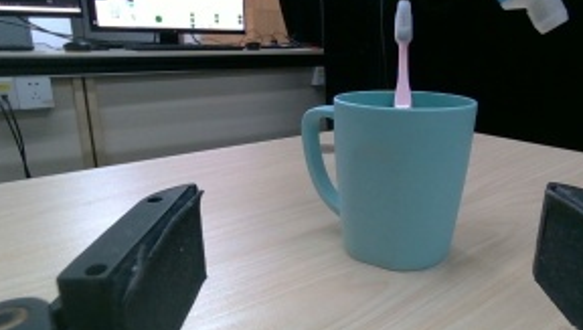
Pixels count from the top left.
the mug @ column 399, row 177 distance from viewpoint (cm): 24
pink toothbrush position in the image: column 403, row 51
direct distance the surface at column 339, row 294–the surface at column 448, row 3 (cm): 149
